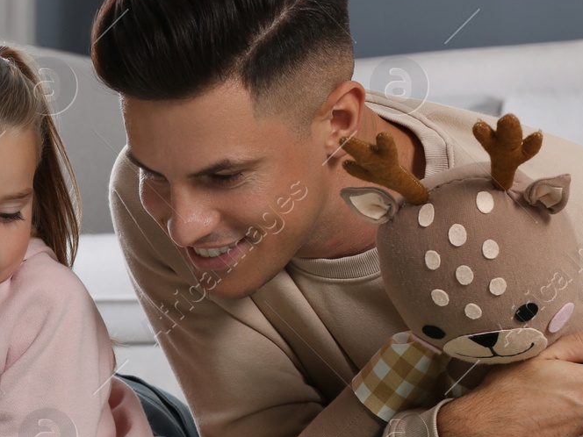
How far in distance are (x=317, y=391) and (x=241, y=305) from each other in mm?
143

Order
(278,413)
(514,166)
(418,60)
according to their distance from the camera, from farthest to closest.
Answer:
(418,60)
(278,413)
(514,166)

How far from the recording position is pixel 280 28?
3.94 ft

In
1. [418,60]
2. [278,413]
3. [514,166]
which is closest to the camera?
[514,166]

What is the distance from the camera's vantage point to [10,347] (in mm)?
1328

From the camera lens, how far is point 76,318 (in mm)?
1363

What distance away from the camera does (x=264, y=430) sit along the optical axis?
1.34 meters

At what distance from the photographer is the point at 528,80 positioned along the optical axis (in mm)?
3267

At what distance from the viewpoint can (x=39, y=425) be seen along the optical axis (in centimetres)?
128

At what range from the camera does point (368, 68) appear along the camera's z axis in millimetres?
3451

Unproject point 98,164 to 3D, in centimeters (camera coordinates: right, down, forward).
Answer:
(-48, -14, 312)

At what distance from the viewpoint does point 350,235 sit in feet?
4.24

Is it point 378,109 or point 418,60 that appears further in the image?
point 418,60

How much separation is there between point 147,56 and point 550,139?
0.43 m

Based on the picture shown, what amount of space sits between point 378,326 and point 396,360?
134 mm

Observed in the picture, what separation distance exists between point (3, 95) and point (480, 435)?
65 cm

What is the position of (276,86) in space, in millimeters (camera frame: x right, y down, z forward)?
(-15, -125, 1185)

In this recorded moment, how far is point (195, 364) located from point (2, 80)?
385 mm

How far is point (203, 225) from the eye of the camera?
1.16 metres

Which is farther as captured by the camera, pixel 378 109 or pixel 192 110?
pixel 378 109

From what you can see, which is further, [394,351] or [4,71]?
[4,71]

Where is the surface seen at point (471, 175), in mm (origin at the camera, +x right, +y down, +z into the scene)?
(155, -37, 1088)

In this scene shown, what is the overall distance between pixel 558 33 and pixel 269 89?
2.50 metres
